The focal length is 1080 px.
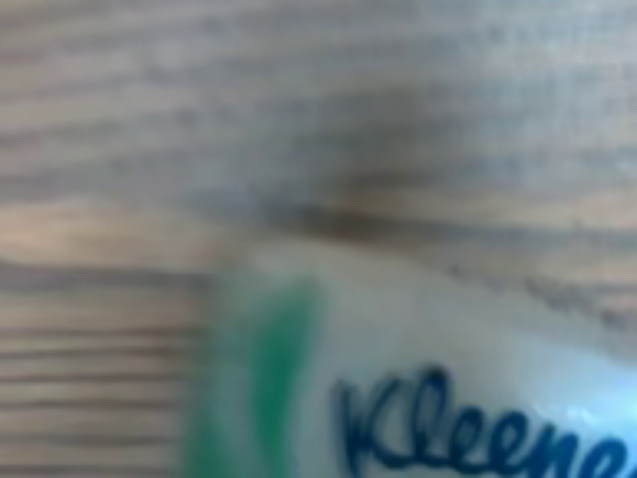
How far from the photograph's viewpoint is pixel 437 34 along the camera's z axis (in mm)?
188

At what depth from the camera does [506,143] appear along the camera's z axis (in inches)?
7.45

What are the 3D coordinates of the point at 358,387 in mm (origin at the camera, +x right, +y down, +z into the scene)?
(3, 12, 85)

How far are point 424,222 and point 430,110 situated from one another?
2.0 cm

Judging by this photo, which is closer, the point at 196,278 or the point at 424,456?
the point at 424,456

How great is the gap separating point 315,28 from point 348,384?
0.115 metres

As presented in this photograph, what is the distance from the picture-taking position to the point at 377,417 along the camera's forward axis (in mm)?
84

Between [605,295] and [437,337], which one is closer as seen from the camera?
[437,337]

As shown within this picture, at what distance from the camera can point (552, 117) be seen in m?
0.188

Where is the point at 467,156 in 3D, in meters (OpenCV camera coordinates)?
(0.027, -0.014, 0.190)

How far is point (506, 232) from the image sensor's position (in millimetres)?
190

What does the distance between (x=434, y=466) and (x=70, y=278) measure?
126mm

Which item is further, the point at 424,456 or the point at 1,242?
the point at 1,242

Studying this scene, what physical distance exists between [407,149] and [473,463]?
113 millimetres

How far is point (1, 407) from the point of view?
7.85 inches

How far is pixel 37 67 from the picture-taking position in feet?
0.636

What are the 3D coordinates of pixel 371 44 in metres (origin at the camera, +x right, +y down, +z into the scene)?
(0.010, -0.033, 0.189)

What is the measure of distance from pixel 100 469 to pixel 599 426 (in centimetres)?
13.6

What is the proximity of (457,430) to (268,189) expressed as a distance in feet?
0.376

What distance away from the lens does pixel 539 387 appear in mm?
81

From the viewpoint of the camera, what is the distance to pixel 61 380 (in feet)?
0.651
